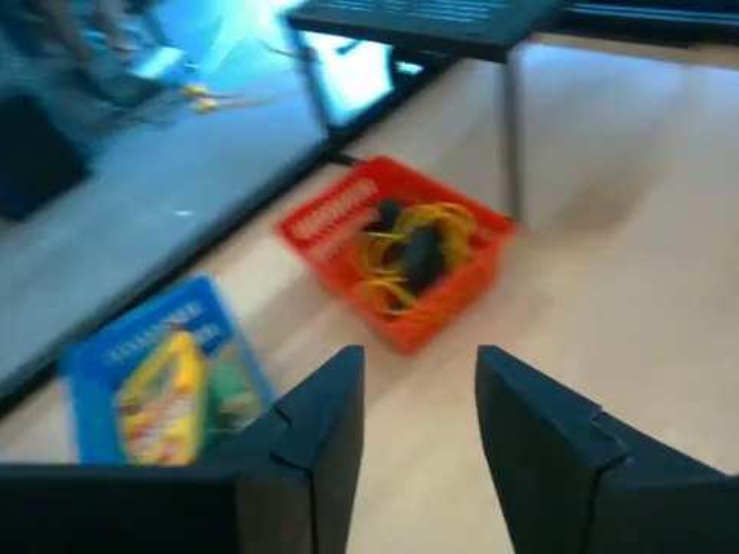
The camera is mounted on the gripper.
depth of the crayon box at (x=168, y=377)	338 mm
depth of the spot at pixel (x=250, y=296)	429 mm
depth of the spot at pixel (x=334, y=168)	526 mm
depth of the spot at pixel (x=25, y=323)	1862 mm
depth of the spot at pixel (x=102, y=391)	353 mm
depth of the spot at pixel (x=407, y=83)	573 mm
